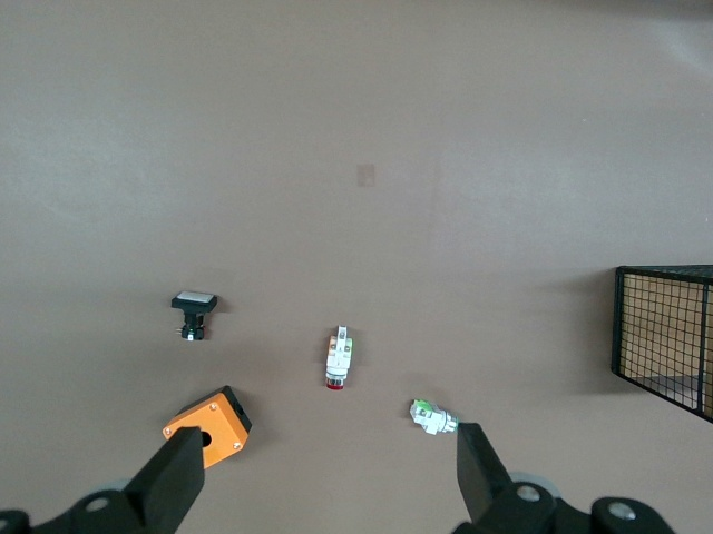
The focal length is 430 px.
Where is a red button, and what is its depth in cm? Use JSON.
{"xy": [338, 356], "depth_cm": 56.4}
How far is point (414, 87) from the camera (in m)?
0.571
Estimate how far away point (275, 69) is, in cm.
56.0
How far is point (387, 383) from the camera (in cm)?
60.8
